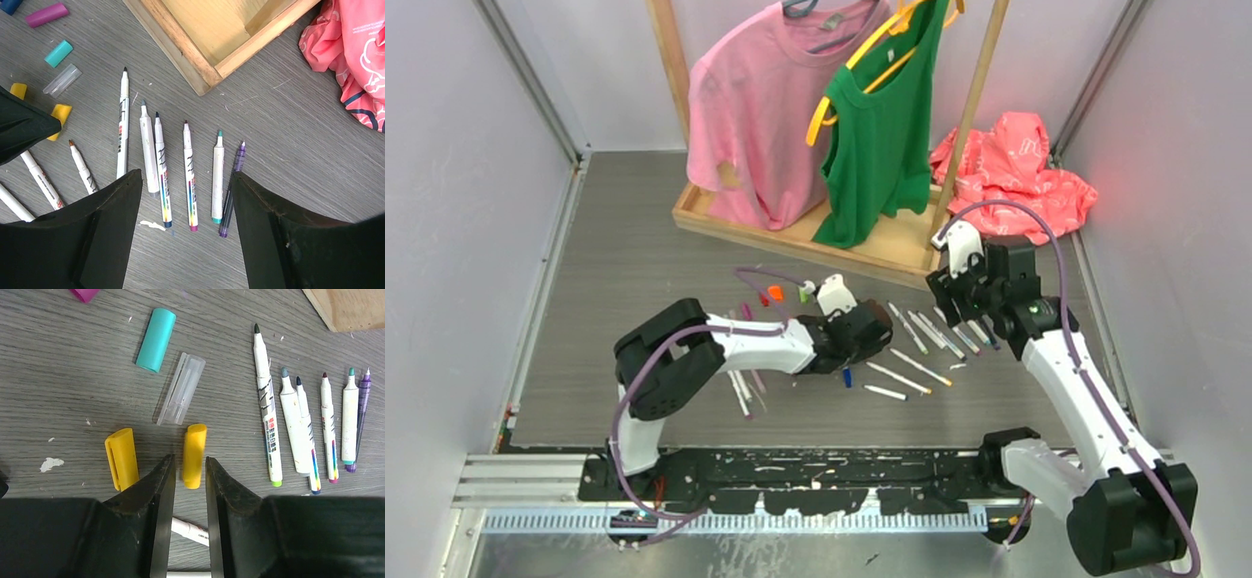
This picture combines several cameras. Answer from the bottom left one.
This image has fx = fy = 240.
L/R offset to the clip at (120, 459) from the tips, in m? 0.036 metres to the left
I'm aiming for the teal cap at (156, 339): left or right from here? Left
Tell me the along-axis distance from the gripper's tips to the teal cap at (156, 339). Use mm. 29 millimetres
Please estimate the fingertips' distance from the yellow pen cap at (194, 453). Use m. 0.009 metres
